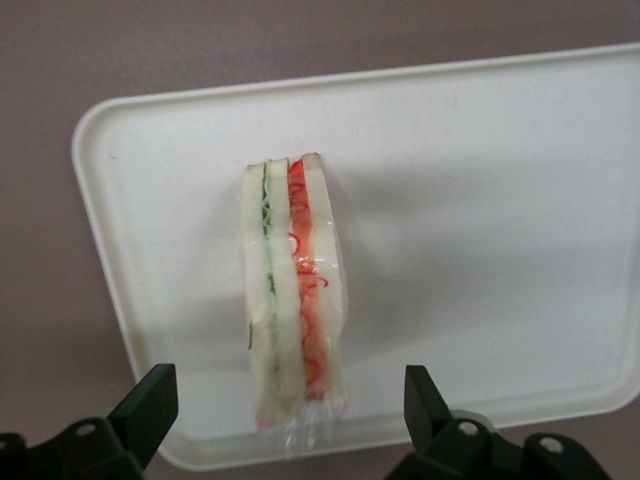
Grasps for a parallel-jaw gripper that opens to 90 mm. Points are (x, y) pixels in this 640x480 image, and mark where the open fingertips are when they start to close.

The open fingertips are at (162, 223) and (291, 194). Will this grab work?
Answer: No

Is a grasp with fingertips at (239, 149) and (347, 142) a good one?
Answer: No

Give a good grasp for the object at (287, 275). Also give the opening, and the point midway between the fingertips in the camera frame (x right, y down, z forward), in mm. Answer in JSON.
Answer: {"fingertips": [[227, 284], [363, 266]], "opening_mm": 70, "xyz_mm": [-14, 15, 199]}

